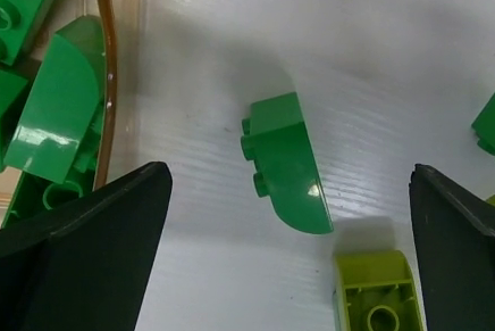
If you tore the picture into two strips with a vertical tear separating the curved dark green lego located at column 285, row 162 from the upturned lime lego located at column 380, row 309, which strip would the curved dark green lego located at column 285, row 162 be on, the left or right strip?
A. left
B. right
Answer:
A. left
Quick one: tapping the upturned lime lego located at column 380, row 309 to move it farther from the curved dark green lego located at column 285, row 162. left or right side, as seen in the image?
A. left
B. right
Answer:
A. left
